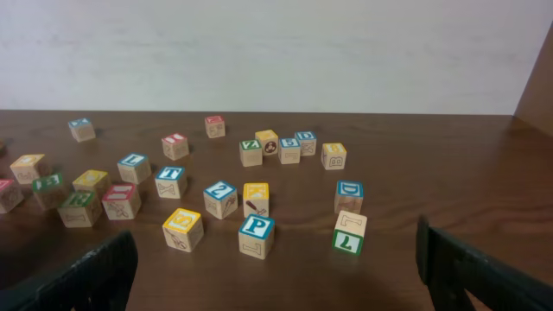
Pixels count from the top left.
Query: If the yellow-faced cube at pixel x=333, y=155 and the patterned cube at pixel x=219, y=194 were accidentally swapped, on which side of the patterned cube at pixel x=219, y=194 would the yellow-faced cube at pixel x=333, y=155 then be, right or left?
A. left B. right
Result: A.
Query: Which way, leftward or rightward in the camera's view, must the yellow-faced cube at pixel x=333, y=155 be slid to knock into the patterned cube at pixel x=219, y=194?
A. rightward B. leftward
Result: B.
